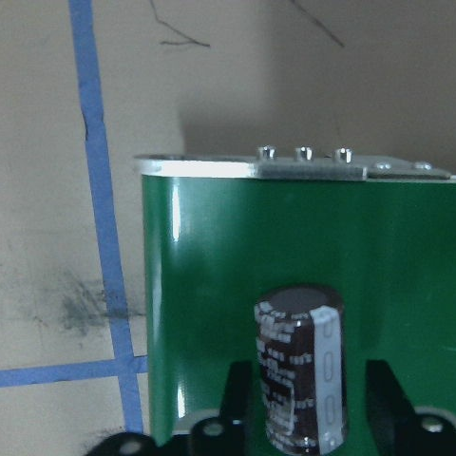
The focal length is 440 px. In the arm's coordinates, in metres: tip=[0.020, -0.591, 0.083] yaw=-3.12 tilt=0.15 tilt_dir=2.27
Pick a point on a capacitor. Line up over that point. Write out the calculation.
Capacitor: pixel (299, 318)
Going straight down, the gripper lands at: (307, 387)
Error right in the picture: about -0.004 m
Error up in the picture: about 0.032 m
Picture right, in the arm's axes = (cos(yaw), sin(yaw)) = (cos(-3.12), sin(-3.12)) = (-1.000, -0.022)
Picture up, in the arm's axes = (-sin(yaw), cos(yaw)) = (0.022, -1.000)
Move = error right * picture right + error up * picture up = -0.004 * (-1.000, -0.022) + 0.032 * (0.022, -1.000) = (0.005, -0.032) m
New position = tip + move = (0.020, -0.591) + (0.005, -0.032) = (0.025, -0.623) m
Length of the move = sqrt(0.005^2 + (-0.032)^2) = 0.032 m
Lined up already (within 0.02 m)? 0.032 >= 0.02, so no
